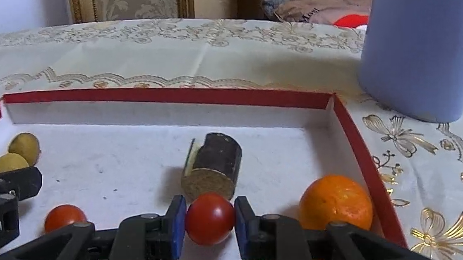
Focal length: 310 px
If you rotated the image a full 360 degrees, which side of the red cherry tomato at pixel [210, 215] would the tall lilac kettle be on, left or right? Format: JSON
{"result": "right"}
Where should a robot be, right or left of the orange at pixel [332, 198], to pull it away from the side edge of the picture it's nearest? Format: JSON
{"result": "left"}
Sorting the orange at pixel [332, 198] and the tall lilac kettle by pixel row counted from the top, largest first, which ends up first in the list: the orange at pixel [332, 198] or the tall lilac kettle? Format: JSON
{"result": "the orange"}
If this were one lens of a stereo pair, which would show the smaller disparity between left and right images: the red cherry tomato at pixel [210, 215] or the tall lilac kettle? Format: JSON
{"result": "the tall lilac kettle"}
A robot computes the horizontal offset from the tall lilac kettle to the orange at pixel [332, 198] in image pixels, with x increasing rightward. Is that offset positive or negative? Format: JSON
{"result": "negative"}
